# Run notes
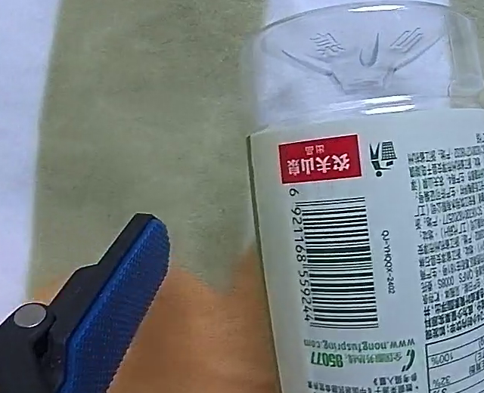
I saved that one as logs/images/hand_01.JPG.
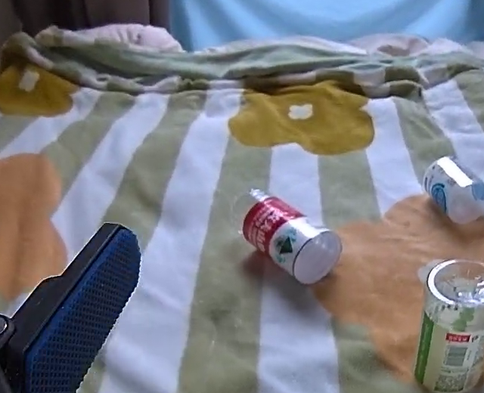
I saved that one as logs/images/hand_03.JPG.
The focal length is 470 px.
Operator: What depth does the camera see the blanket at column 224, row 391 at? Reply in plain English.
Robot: Approximately 372 mm.
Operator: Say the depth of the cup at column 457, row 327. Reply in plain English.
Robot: Somewhere near 306 mm.
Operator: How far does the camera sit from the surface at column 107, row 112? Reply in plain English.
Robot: Around 800 mm.
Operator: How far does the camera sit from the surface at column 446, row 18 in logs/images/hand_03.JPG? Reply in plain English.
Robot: It's about 1214 mm away.
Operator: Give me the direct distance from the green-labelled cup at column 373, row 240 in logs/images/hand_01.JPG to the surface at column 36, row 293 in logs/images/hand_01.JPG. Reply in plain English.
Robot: My estimate is 113 mm.
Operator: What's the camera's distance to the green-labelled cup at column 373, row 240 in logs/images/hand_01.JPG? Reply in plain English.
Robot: Maybe 84 mm.
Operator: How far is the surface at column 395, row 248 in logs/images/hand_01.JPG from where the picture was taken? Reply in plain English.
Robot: Estimated at 83 mm.
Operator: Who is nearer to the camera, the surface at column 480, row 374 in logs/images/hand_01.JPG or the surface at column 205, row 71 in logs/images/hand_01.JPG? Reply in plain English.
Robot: The surface at column 480, row 374 in logs/images/hand_01.JPG sits closer.
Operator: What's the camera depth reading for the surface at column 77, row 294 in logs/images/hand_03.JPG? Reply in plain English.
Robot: It's 93 mm away.
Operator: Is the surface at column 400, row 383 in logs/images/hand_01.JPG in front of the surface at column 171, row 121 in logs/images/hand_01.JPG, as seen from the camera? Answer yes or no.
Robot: Yes
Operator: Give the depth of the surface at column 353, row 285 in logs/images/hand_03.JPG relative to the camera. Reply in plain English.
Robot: It's 470 mm away.
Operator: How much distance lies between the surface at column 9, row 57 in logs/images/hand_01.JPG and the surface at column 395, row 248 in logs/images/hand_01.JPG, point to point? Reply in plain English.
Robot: About 134 mm, straight-line.
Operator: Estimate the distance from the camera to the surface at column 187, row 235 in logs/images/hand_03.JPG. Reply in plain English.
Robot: The camera is 563 mm from the surface at column 187, row 235 in logs/images/hand_03.JPG.
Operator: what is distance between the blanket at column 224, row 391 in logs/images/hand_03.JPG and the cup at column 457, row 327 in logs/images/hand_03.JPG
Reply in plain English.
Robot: Roughly 194 mm.
